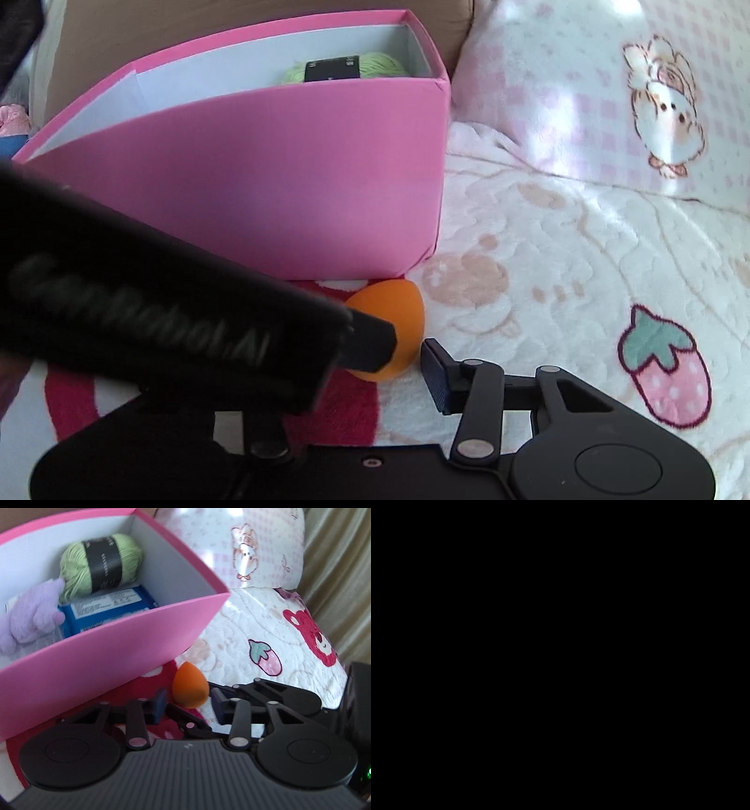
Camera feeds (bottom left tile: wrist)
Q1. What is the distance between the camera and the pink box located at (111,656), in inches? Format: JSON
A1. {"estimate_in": 4.3}

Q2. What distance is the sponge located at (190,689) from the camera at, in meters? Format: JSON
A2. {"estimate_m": 0.173}

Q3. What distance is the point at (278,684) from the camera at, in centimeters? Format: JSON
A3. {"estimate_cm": 17.0}

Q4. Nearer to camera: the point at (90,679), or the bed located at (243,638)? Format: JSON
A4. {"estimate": "point at (90,679)"}

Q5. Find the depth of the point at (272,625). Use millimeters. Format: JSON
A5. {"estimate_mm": 340}

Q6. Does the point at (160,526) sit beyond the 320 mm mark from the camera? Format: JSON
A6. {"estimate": false}

